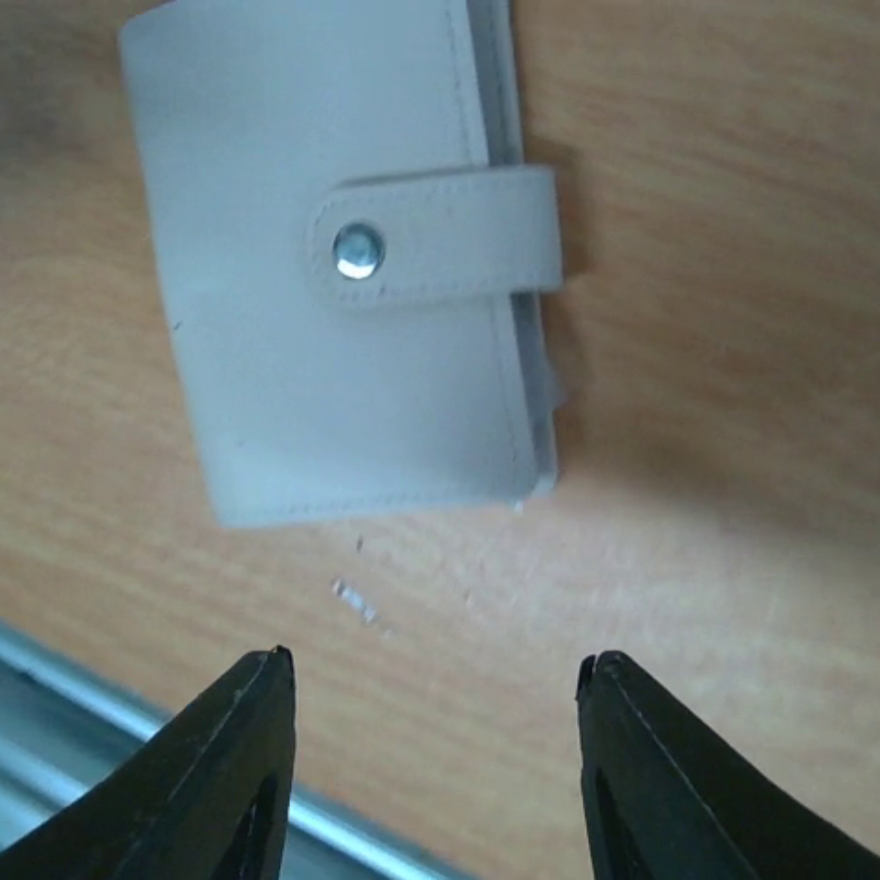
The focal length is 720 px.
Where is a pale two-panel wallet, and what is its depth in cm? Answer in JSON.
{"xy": [356, 228], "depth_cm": 13.1}
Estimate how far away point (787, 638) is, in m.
0.14
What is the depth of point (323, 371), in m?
0.14
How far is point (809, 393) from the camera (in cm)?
13.4
